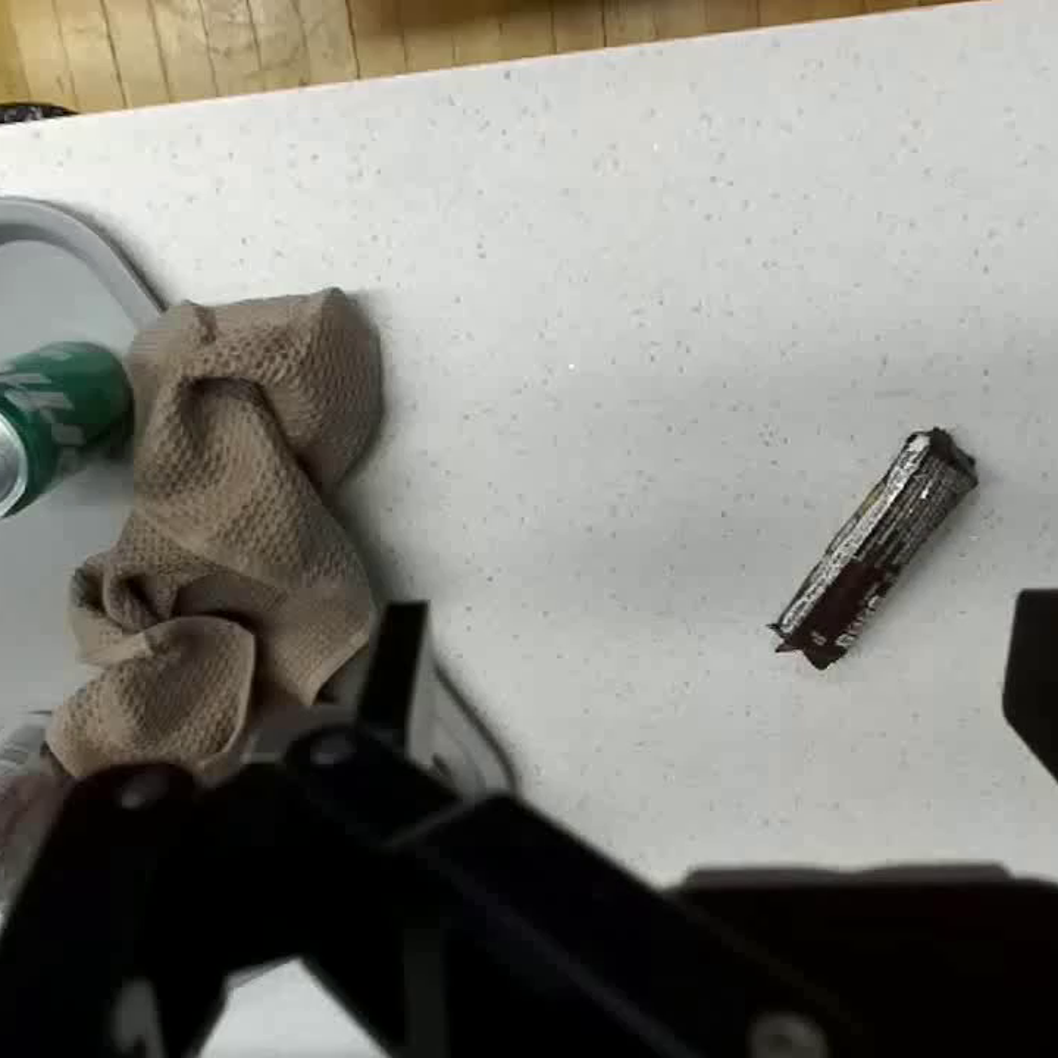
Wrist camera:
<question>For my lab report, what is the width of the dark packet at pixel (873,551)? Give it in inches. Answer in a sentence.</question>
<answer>The breadth of the dark packet at pixel (873,551) is about 1.4 in.</answer>
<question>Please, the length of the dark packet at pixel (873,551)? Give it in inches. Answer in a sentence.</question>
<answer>The longest side of the dark packet at pixel (873,551) is approximately 4.8 in.</answer>
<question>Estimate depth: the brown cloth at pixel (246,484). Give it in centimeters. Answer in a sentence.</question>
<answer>From where the picture was taken, the brown cloth at pixel (246,484) is about 46.2 cm away.</answer>
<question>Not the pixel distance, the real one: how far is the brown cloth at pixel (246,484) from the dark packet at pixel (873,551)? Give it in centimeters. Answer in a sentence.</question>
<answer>The distance separating the brown cloth at pixel (246,484) and the dark packet at pixel (873,551) is roughly 28.4 cm.</answer>
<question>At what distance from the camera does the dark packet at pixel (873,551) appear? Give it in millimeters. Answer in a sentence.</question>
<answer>Measured from the camera, the dark packet at pixel (873,551) is 494 mm away.</answer>
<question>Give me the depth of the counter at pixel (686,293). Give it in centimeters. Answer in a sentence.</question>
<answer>In camera coordinates, the counter at pixel (686,293) has a depth of 48.3 cm.</answer>
